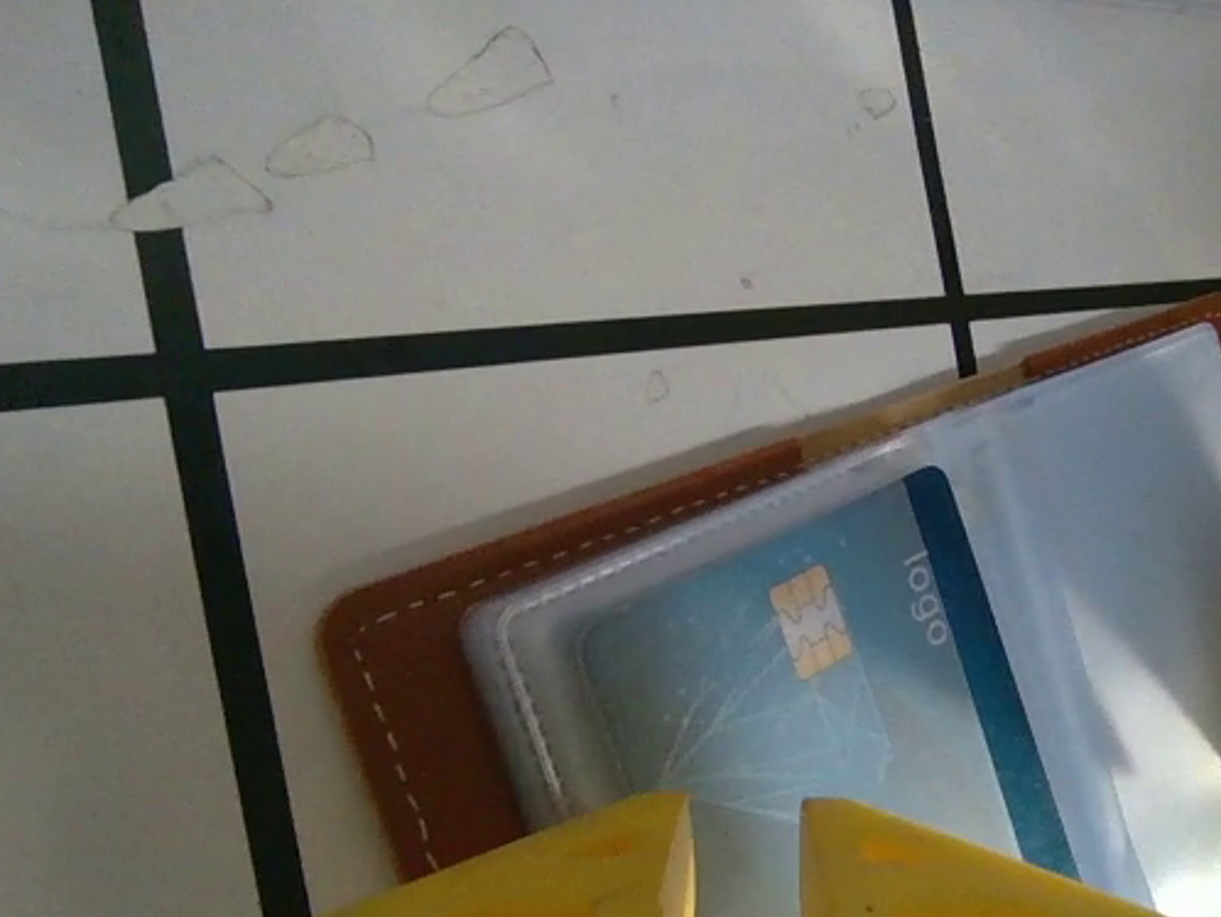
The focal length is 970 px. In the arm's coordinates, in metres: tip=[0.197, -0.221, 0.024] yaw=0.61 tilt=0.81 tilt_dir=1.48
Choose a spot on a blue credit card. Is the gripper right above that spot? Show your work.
Blue credit card: at (761, 682)
Spot straight below the gripper: (706, 832)
Error right in the picture ≈ 0.008 m
Error up in the picture ≈ 0.015 m
Picture right, in the arm's axes = (cos(yaw), sin(yaw)) = (cos(0.61), sin(0.61)) = (0.820, 0.573)
Picture up, in the arm's axes = (-sin(yaw), cos(yaw)) = (-0.573, 0.820)
Move = error right × picture right + error up × picture up = 0.008 × (0.820, 0.573) + 0.015 × (-0.573, 0.820) = (-0.002, 0.017) m
New position = tip + move = (0.197, -0.221) + (-0.002, 0.017) = (0.195, -0.204) m
Length of the move = √((-0.002)² + 0.017²) = 0.017 m
Lined up (within 0.02 m)? 0.017 < 0.02, so yes
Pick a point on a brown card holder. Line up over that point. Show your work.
Brown card holder: at (391, 650)
Spot straight below the gripper: (706, 832)
Error right in the picture ≈ -0.029 m
Error up in the picture ≈ 0.019 m
Picture right, in the arm's axes = (cos(yaw), sin(yaw)) = (cos(0.61), sin(0.61)) = (0.820, 0.573)
Picture up, in the arm's axes = (-sin(yaw), cos(yaw)) = (-0.573, 0.820)
Move = error right × picture right + error up × picture up = -0.029 × (0.820, 0.573) + 0.019 × (-0.573, 0.820) = (-0.035, -0.001) m
New position = tip + move = (0.197, -0.221) + (-0.035, -0.001) = (0.162, -0.222) m
Length of the move = √((-0.035)² + (-0.001)²) = 0.035 m
Already lined up (within 0.02 m)? 0.035 ≥ 0.02, so no
